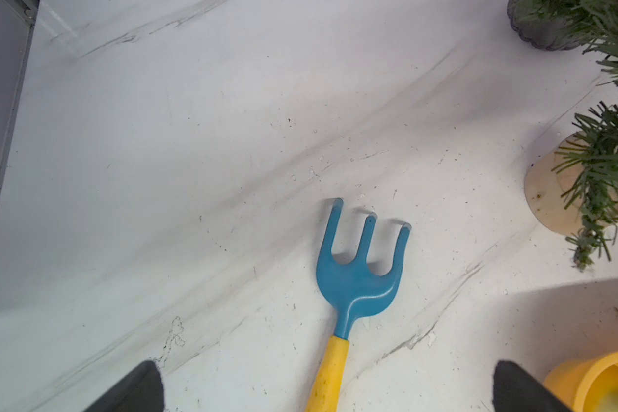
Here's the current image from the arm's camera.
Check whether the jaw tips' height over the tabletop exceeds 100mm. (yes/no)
yes
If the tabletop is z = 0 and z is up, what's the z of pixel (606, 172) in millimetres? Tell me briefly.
It's 158mm up.
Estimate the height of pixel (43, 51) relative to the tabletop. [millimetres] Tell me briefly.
It's 0mm up.
